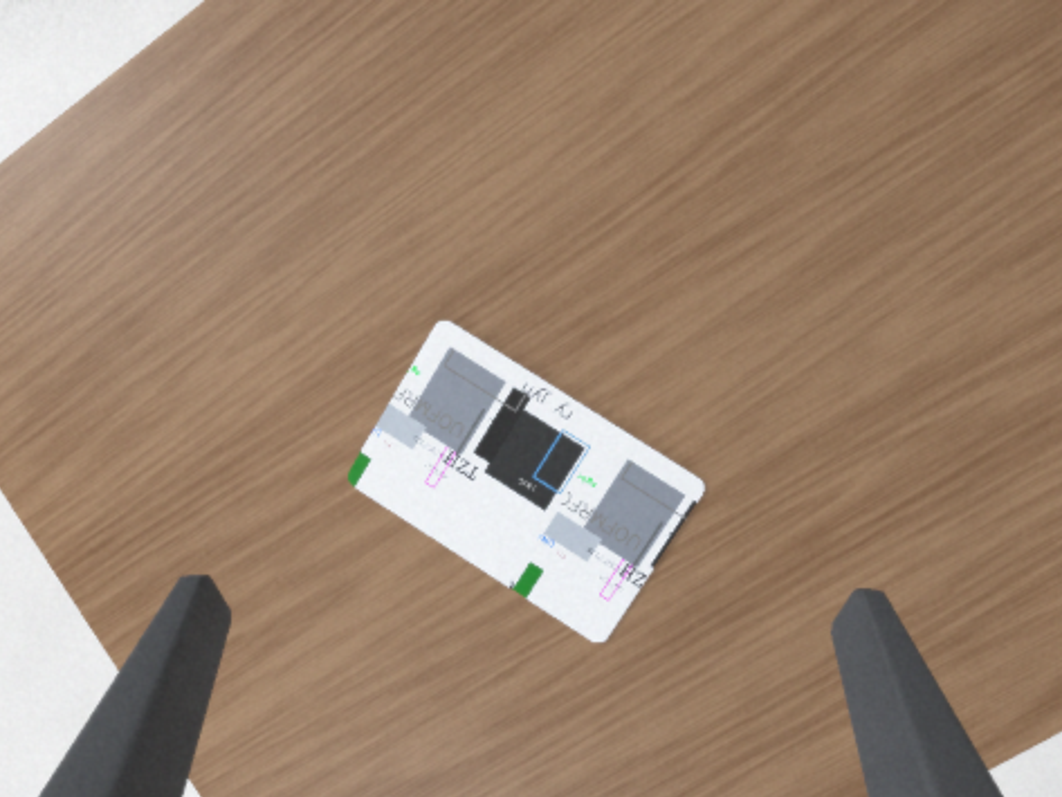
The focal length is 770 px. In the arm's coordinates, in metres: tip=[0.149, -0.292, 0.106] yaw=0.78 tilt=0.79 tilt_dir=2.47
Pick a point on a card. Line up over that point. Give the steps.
Card: at (524, 481)
Going straight down, the gripper lands at: (570, 507)
Gap right in the image ≈ -0.013 m
Gap up in the image ≈ 0.006 m
Image right, in the arm's axes = (cos(yaw), sin(yaw)) = (cos(0.78), sin(0.78)) = (0.711, 0.703)
Image up, in the arm's axes = (-sin(yaw), cos(yaw)) = (-0.703, 0.711)
Move = gap right × image right + gap up × image up = -0.013 × (0.711, 0.703) + 0.006 × (-0.703, 0.711) = (-0.013, -0.005) m
Goal = tip + move = (0.149, -0.292) + (-0.013, -0.005) = (0.136, -0.297) m
Length of the move = √((-0.013)² + (-0.005)²) = 0.014 m
Lined up already (within 0.02 m)? 0.014 < 0.02, so yes
